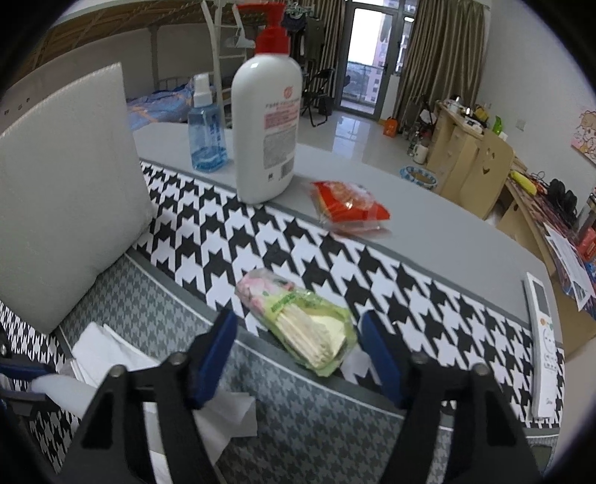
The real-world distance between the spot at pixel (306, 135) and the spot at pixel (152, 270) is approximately 245 centimeters.
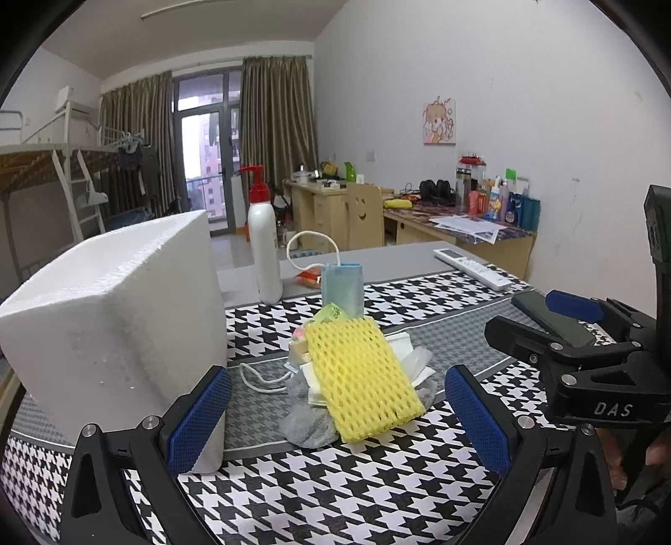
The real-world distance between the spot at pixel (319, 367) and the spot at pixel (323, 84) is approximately 379 centimeters.
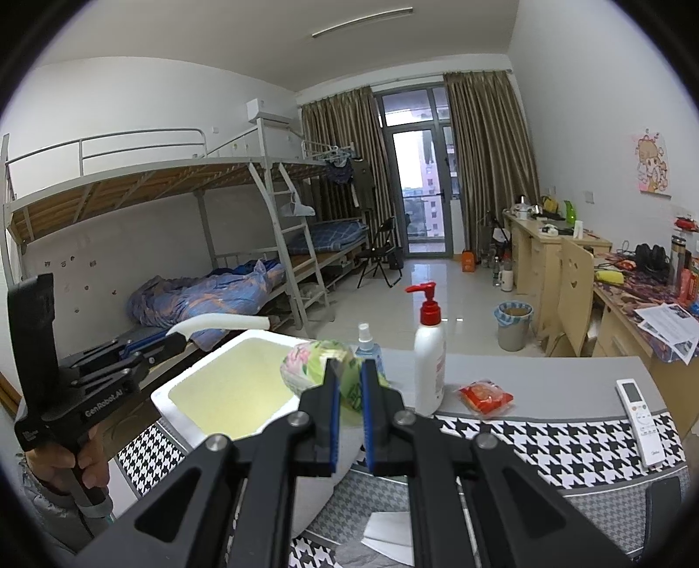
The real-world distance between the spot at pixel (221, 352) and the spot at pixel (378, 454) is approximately 30 centimeters.
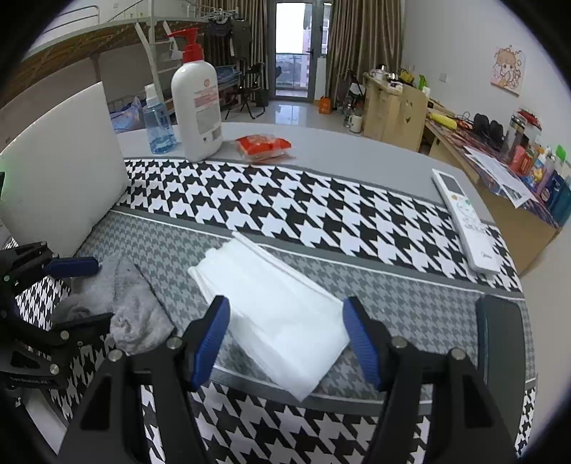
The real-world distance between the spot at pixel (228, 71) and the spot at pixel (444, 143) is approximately 340 centimeters.
